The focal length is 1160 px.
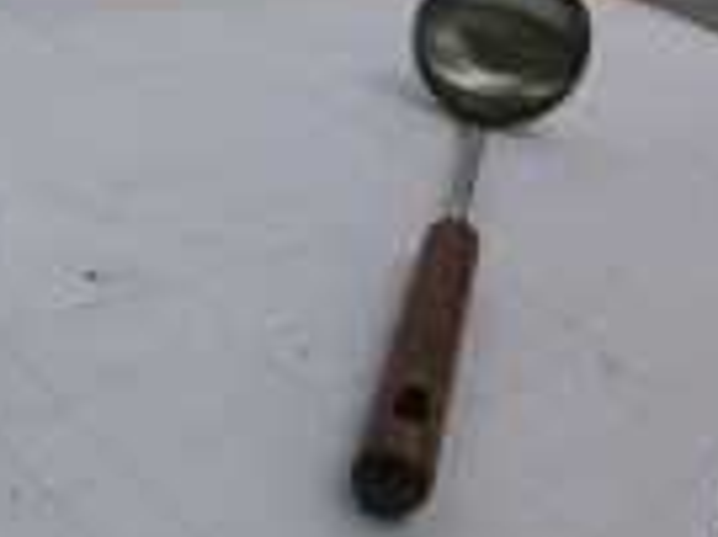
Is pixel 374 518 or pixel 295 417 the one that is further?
pixel 295 417

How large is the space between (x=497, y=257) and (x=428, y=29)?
14.0 cm

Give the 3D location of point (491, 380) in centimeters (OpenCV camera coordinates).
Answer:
(3.4, 3.0, 31.4)

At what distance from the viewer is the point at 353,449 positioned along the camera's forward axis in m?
0.271

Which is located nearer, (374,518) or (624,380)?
(374,518)

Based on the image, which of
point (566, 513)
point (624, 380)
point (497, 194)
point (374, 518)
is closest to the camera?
point (374, 518)

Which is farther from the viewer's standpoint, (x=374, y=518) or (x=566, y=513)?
(x=566, y=513)

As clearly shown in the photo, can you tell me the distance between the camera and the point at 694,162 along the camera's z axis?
506 mm

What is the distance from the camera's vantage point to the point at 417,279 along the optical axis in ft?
1.058

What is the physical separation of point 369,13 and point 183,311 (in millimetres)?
308

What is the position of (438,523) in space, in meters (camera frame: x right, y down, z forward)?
(0.017, 0.056, 0.256)

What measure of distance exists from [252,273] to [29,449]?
0.104 metres

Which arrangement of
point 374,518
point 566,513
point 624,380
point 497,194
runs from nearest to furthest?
point 374,518 < point 566,513 < point 624,380 < point 497,194

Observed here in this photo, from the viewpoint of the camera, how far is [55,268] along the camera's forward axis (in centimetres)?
30.2

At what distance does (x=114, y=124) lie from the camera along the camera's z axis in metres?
0.390

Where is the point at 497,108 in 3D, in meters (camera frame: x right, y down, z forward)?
(0.053, -0.063, 0.476)

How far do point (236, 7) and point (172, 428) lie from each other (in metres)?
0.317

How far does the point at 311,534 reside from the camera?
242mm

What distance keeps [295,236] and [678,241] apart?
15.0cm

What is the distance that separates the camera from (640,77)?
0.597 meters

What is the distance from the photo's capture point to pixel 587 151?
1.584ft

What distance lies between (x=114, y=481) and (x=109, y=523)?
13 millimetres

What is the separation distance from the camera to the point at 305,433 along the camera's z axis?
0.271m
